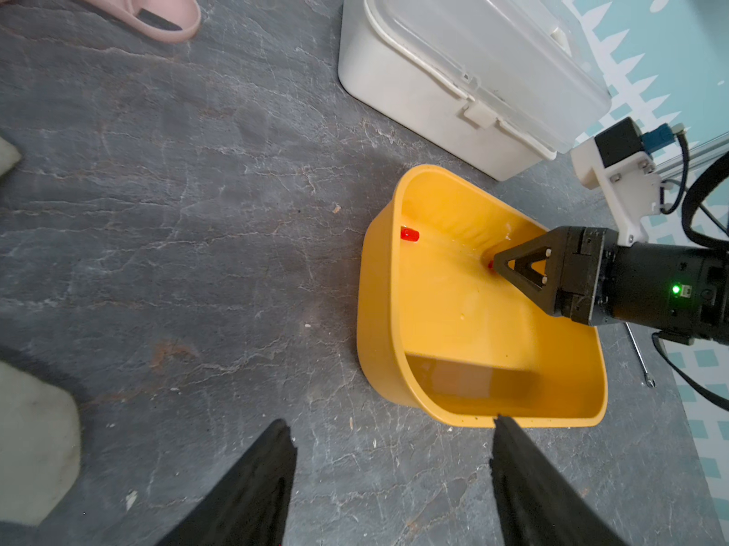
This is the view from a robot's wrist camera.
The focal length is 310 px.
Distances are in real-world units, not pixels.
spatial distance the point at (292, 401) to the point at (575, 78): 0.341 m
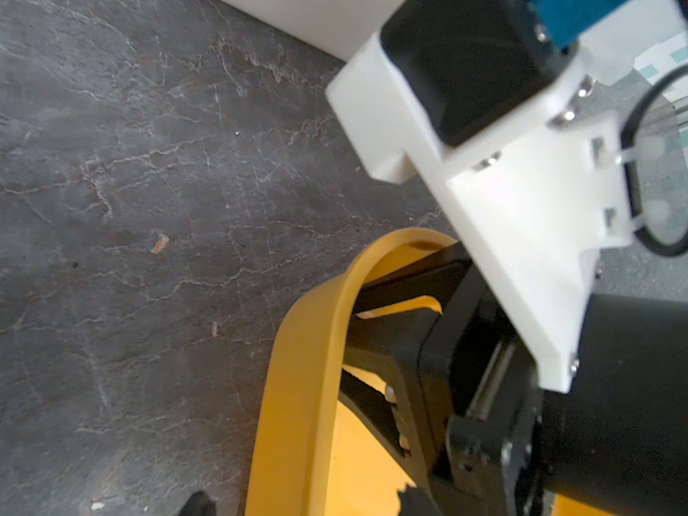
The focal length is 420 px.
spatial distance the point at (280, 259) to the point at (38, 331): 0.101 m
